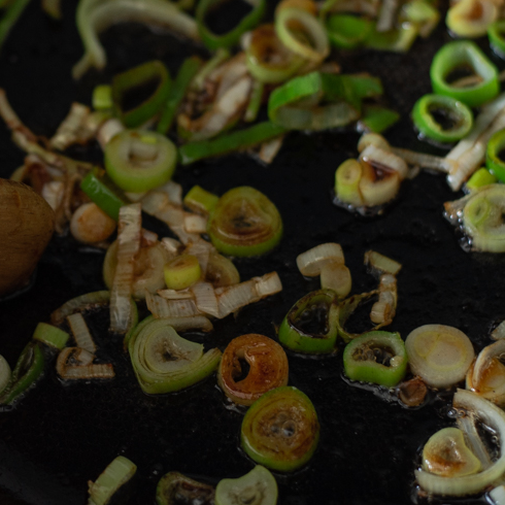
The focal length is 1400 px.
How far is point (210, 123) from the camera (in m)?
0.303
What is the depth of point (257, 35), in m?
0.313
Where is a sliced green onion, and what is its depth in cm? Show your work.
Location: (122, 10)
Opposite edges: (77, 29), (175, 6)
Span in the image = √((175 - 77)² + (29 - 6)²) = 101 px
True span ≈ 2.3 cm
Distance = focal length × true span / span in the image = 1400 × 2.3 / 101 = 31.9 cm
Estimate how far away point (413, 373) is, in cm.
26.8
